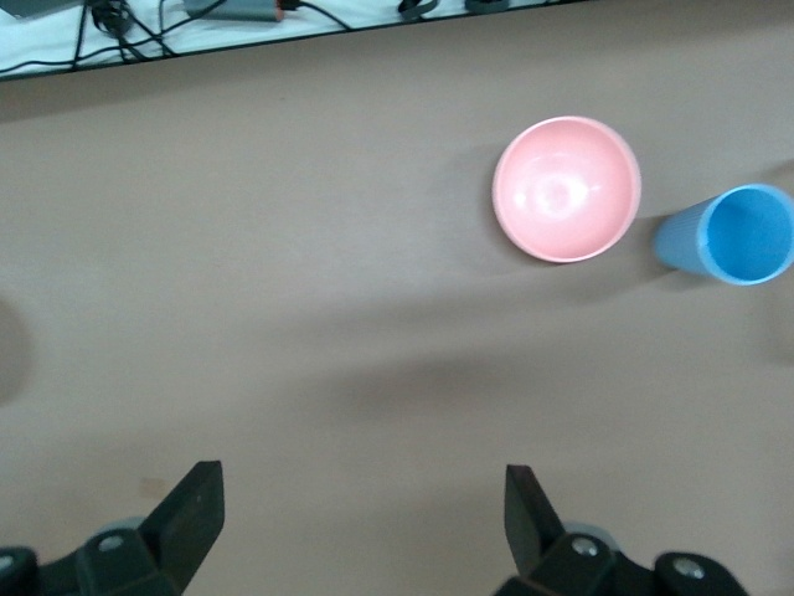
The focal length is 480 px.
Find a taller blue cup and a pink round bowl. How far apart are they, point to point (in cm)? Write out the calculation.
Taller blue cup: pixel (735, 236), depth ≈ 46.1 cm
Pink round bowl: pixel (566, 179), depth ≈ 48.6 cm
Gap in the image plane ≈ 16.7 cm
Depth gap = 48.6 - 46.1 = 2.5 cm
Distance = sqrt(gap in the image plane^2 + depth gap^2) = sqrt(16.7^2 + 2.5^2) = 16.9 cm
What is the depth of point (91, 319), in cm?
52.3
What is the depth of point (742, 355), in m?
0.51
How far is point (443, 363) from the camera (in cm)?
51.9
